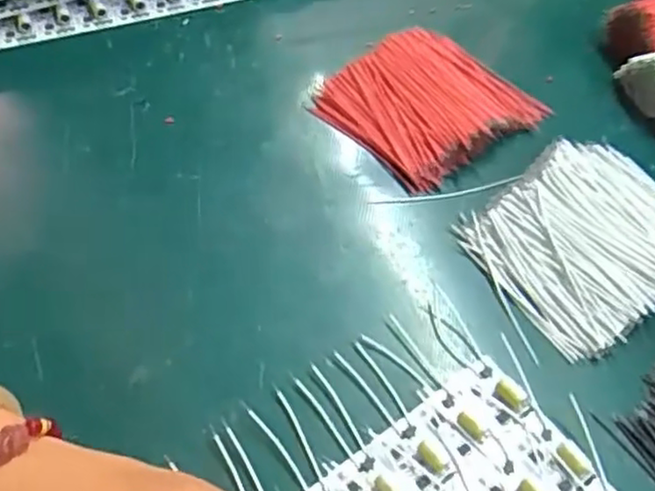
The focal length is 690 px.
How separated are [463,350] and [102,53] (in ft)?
0.88

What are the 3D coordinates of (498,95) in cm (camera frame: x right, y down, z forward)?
(9.4, -8.3, 38.1)

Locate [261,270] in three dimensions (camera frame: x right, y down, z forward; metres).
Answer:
(-0.032, 0.012, 0.333)

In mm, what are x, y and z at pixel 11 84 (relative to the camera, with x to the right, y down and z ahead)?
(-180, -92, 393)

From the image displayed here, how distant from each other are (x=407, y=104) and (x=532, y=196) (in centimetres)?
8.7

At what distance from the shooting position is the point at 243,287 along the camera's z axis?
32.8cm

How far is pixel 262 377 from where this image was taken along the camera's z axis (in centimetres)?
29.7

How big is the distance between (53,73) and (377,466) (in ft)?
0.94

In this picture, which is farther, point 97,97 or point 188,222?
point 97,97

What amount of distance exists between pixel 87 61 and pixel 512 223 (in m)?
0.26

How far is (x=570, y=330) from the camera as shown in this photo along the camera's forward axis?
314 millimetres

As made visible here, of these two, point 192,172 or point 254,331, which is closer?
point 254,331

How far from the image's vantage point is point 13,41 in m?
0.41

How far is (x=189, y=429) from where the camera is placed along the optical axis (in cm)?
28.3

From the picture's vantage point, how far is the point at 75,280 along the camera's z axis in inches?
12.87

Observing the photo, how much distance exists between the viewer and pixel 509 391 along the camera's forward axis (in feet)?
0.96

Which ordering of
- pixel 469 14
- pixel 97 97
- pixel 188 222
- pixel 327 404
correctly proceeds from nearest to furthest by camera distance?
pixel 327 404, pixel 188 222, pixel 97 97, pixel 469 14

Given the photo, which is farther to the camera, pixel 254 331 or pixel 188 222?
pixel 188 222

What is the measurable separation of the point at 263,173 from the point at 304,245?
5.1 cm

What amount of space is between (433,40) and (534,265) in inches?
5.94

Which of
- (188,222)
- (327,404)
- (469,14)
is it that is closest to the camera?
(327,404)

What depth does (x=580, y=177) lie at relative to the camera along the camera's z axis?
34.6cm

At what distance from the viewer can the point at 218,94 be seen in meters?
0.39
